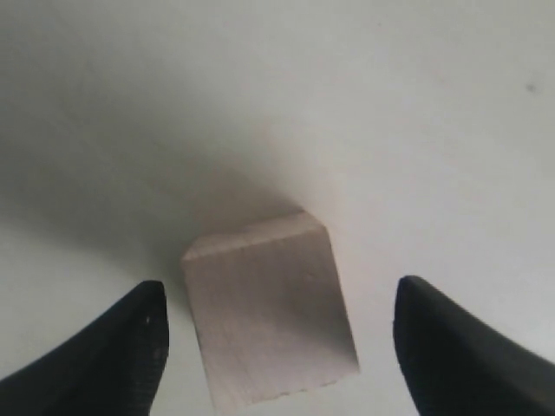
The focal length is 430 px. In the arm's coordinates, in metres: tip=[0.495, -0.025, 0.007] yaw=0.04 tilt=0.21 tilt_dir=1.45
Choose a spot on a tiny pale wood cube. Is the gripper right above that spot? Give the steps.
Tiny pale wood cube: at (264, 289)
Going straight down, the gripper lands at: (281, 312)
Error right in the picture: about -0.006 m
Error up in the picture: about 0.010 m
Picture right, in the arm's axes = (cos(yaw), sin(yaw)) = (cos(0.04), sin(0.04)) = (0.999, 0.040)
Picture up, in the arm's axes = (-sin(yaw), cos(yaw)) = (-0.040, 0.999)
Move = error right * picture right + error up * picture up = -0.006 * (0.999, 0.040) + 0.010 * (-0.040, 0.999) = (-0.006, 0.010) m
Target = tip + move = (0.495, -0.025) + (-0.006, 0.010) = (0.489, -0.015) m
Length of the move = sqrt((-0.006)^2 + 0.010^2) = 0.012 m
Lined up (within 0.02 m)? 0.012 < 0.02, so yes
